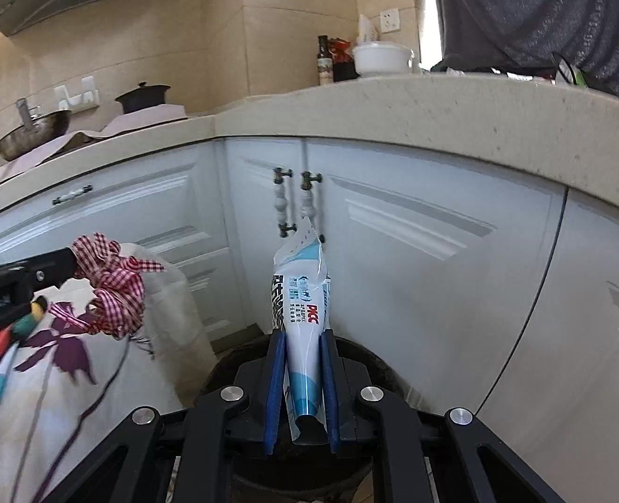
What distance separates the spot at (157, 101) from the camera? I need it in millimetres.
The spot at (157, 101) sits about 777 millimetres away.
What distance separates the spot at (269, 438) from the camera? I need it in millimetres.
The spot at (269, 438) sits about 63 millimetres away.
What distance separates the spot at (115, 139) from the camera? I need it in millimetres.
The spot at (115, 139) sits about 536 millimetres away.
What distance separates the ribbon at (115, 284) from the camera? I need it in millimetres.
The ribbon at (115, 284) sits about 132 millimetres away.
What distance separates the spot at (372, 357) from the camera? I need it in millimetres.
The spot at (372, 357) sits about 397 millimetres away.
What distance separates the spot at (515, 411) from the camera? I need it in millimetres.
The spot at (515, 411) sits about 204 millimetres away.
